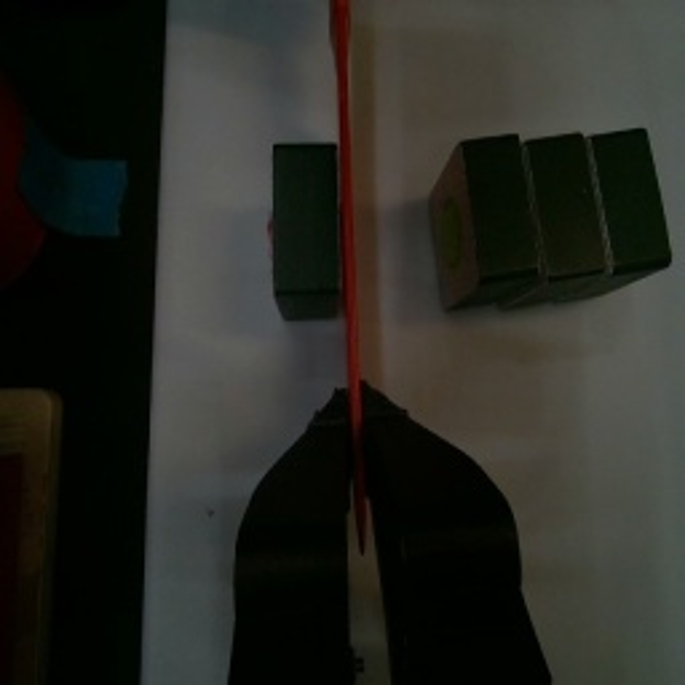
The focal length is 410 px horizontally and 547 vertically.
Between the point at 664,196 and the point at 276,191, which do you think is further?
the point at 664,196

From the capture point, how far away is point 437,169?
15.3 cm

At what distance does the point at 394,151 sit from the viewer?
6.02 inches

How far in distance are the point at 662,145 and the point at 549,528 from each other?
0.385ft

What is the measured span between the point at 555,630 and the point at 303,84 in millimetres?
169

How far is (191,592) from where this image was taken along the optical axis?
133mm

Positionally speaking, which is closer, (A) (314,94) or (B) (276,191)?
(B) (276,191)

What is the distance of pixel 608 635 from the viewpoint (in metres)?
0.135

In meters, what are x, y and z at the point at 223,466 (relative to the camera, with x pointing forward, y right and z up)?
(0.138, -0.041, -0.031)

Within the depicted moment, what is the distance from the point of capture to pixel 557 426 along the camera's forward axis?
0.143 metres

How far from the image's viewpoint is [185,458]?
0.453ft

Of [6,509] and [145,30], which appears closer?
[6,509]

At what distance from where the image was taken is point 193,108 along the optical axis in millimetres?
154

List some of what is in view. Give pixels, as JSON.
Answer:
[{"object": "thin red knife", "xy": [346, 191]}]

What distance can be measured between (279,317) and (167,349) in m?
0.040

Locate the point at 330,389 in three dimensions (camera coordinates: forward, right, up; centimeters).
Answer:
(14.2, -0.5, -1.2)

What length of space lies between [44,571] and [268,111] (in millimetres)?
139

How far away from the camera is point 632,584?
0.137m
